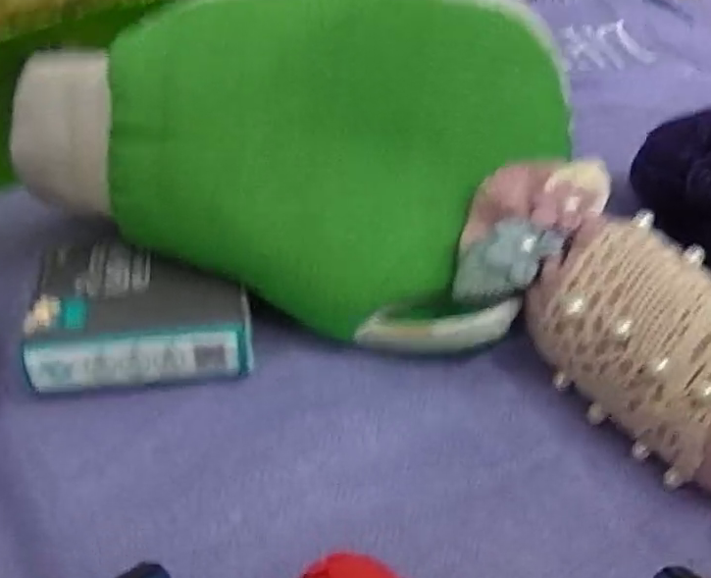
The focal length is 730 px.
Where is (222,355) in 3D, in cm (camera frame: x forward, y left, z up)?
(19.6, 3.6, -1.8)

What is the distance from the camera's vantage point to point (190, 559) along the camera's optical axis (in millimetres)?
161

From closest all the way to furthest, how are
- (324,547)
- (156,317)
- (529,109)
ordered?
(324,547)
(156,317)
(529,109)

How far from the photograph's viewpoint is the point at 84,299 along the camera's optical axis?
193 mm

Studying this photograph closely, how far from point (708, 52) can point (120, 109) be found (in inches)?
15.38

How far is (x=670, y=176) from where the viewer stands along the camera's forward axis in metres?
0.21

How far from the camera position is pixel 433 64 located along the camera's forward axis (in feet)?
0.66

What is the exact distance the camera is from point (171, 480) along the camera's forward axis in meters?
0.18

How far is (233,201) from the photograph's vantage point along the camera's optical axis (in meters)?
0.18

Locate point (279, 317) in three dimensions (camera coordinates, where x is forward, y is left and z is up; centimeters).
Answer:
(22.1, 2.3, -0.8)

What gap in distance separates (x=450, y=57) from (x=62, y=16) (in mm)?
134

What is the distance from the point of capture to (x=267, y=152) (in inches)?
7.25

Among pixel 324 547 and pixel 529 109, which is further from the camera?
pixel 529 109

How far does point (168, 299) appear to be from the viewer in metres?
0.20

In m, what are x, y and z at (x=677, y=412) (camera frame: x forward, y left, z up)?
(0.168, -0.080, -0.029)

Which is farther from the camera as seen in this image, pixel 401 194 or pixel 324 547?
pixel 401 194

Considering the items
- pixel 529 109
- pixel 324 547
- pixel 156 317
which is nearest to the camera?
pixel 324 547

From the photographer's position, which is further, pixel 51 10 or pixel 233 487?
pixel 51 10

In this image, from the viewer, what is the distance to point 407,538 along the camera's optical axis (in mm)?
169

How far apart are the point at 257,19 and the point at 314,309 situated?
80 mm

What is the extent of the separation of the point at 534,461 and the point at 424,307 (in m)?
0.05

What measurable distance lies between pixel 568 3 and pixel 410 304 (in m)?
0.32

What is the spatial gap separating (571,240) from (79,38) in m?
0.18
